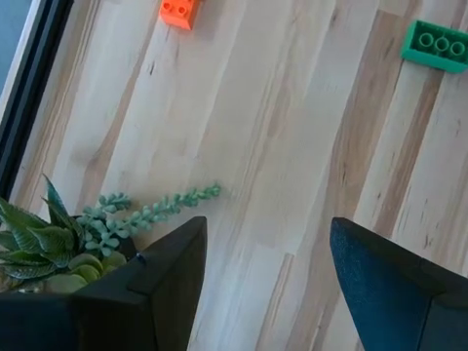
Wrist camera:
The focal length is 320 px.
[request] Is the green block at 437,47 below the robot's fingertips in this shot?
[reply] No.
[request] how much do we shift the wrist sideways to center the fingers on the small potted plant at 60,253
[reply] Close to 6.2 inches to the left.
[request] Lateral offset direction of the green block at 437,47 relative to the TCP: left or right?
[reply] Going by the photo, right.
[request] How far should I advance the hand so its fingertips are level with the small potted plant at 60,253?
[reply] 4.6 inches along the approach axis.
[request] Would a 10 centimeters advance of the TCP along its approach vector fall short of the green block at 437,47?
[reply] Yes
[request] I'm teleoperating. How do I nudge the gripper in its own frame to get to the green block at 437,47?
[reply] Shift 7.1 inches to the right, 2.8 inches up and 9.5 inches forward.
